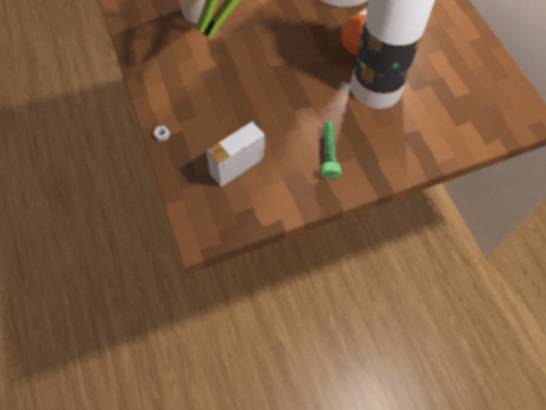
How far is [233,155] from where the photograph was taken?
0.804m

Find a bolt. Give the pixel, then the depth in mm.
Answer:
(329, 164), 839 mm

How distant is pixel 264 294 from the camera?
1446mm

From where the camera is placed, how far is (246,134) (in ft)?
2.671

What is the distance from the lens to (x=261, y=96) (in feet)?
3.042

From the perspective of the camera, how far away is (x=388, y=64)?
821mm

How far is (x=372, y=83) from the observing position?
2.850 feet

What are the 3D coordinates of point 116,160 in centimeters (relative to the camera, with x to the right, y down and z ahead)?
(-42.4, -12.9, 160.5)

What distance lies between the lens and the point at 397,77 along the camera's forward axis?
85.2 cm

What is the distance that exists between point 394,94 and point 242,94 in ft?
0.811

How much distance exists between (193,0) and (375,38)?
0.333 m

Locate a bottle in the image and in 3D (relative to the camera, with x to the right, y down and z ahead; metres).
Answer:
(394, 21), at (0.164, -0.250, 0.742)

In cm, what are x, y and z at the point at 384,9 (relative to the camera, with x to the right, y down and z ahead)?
(14.9, -26.3, 73.5)

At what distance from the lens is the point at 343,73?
95.2 cm

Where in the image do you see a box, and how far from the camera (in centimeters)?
(236, 154), 80.6 centimeters
